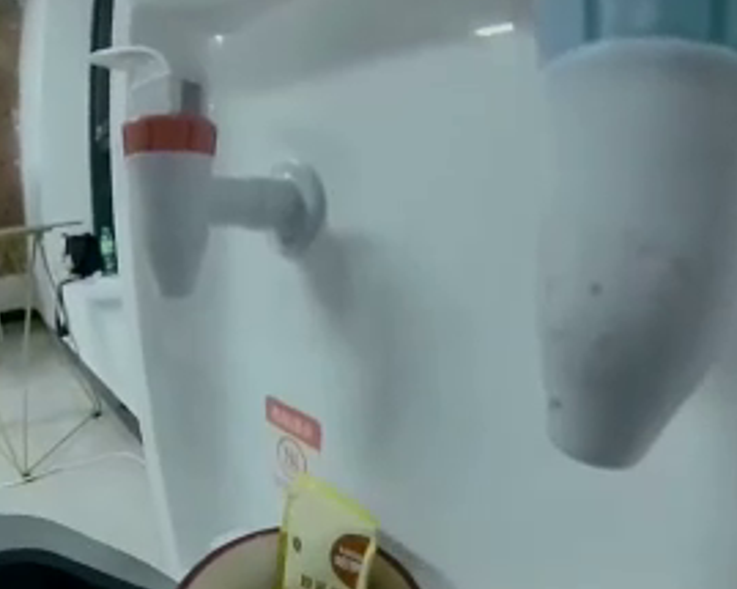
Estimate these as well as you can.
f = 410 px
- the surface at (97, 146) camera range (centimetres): 201.1
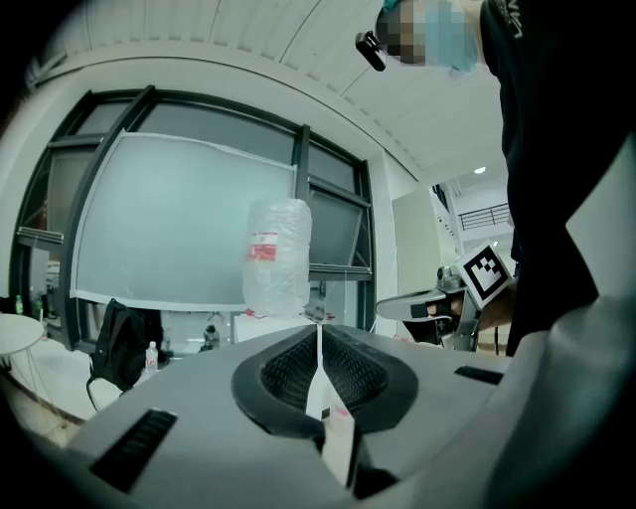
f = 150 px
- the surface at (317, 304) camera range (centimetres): 203.8
